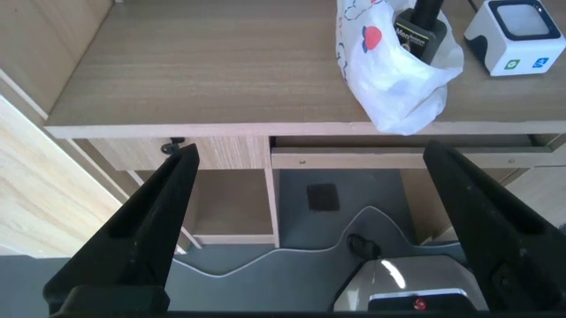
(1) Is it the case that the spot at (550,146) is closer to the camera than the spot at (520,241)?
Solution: nope
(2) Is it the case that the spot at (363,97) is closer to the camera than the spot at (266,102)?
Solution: yep
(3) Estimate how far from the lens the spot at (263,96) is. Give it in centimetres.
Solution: About 45.5 centimeters from the camera.
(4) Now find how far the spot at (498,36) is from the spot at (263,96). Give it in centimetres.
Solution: Around 37.6 centimeters.
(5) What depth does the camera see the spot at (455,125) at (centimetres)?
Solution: Looks like 43.2 centimeters.
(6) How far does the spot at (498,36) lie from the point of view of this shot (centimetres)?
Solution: 45.0 centimeters, roughly.
